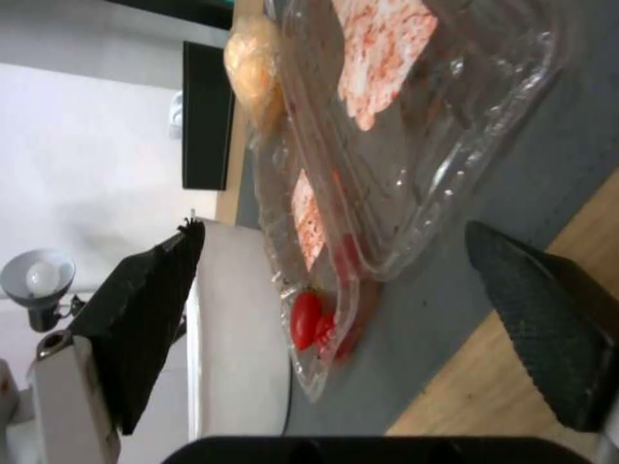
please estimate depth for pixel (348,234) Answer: 7.3 inches
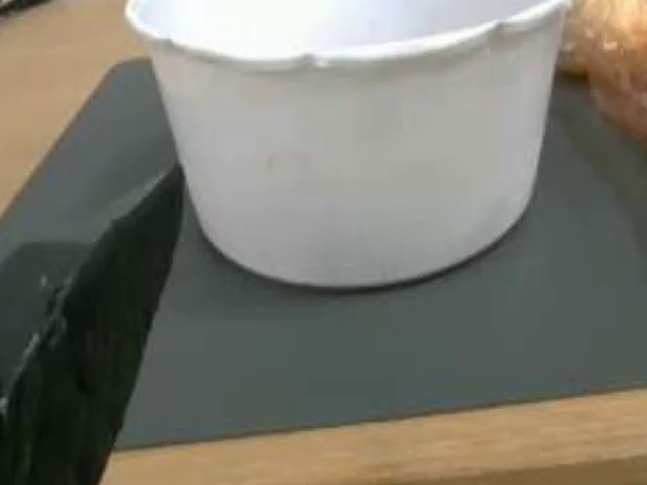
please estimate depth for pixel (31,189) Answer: 17.1 inches
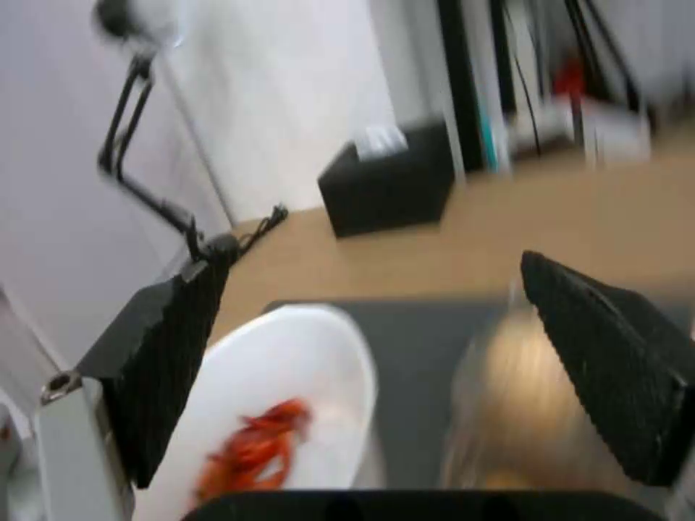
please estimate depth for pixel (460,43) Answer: 26.1 inches
